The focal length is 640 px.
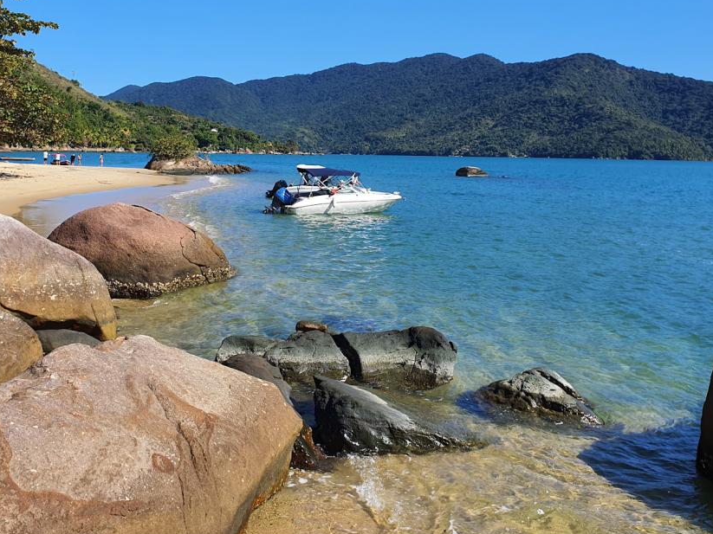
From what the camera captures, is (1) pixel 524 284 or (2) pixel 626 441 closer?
(2) pixel 626 441

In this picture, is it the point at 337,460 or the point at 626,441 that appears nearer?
the point at 337,460

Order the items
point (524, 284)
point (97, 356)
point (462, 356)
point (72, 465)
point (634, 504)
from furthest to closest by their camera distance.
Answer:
point (524, 284) → point (462, 356) → point (634, 504) → point (97, 356) → point (72, 465)

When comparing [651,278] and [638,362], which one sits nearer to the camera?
[638,362]

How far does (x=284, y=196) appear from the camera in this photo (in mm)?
30336

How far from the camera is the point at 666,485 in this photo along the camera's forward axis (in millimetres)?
6524

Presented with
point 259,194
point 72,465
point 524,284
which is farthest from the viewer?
point 259,194

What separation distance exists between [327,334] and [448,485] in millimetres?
3798

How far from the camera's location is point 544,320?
12.3 meters

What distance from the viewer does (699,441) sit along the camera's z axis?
6825 millimetres

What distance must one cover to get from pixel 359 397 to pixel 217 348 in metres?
3.31

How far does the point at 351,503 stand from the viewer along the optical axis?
555 cm

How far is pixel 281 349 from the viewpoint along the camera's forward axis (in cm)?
877

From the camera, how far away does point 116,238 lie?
470 inches

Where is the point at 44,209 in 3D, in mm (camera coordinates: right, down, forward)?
(-11353, -2112, 22618)

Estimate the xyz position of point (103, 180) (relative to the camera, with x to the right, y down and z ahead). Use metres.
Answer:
(-16.35, -5.59, 40.41)

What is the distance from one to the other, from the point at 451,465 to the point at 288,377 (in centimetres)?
276

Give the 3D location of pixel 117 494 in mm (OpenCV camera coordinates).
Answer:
(-1370, 1305, 3592)

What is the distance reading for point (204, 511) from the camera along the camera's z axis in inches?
158

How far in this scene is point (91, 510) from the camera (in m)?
3.48

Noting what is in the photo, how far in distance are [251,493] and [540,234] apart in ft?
73.0

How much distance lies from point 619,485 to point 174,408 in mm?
4519

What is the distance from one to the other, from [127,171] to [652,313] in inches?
1988
